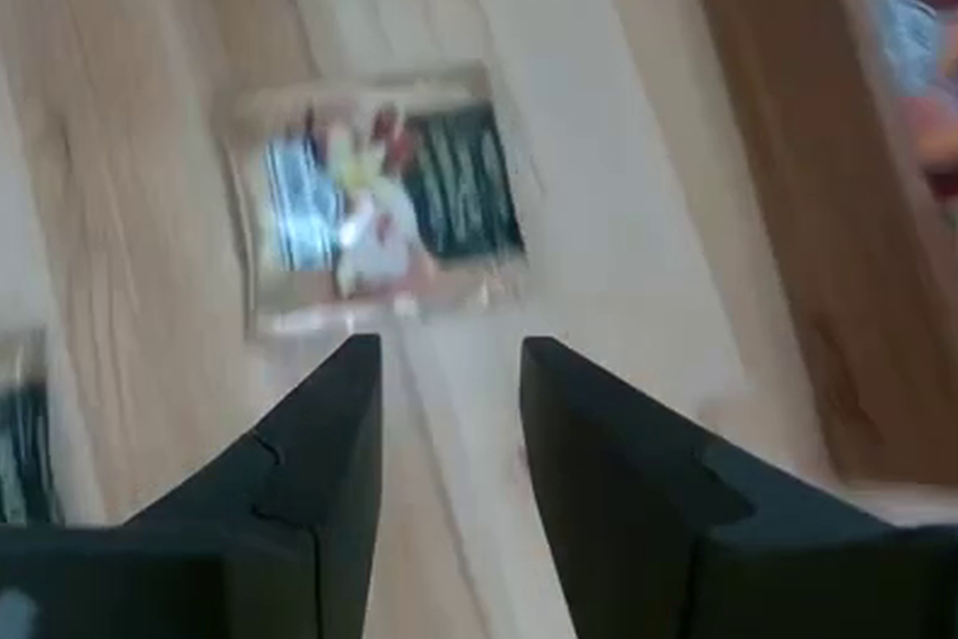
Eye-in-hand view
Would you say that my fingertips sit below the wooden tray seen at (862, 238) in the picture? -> Yes.
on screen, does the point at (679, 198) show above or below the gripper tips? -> Above.
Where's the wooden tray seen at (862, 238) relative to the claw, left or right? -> Right.
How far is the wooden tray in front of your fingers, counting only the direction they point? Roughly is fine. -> 4 in.
